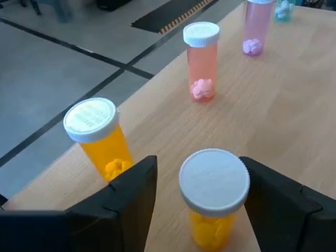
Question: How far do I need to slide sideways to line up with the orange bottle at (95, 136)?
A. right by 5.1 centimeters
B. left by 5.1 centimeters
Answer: B. left by 5.1 centimeters

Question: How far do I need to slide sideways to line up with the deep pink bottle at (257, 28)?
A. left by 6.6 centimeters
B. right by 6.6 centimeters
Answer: B. right by 6.6 centimeters

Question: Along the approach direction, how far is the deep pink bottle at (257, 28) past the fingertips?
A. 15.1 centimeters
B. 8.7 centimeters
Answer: A. 15.1 centimeters

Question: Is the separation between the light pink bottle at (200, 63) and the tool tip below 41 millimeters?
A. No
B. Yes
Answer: A. No

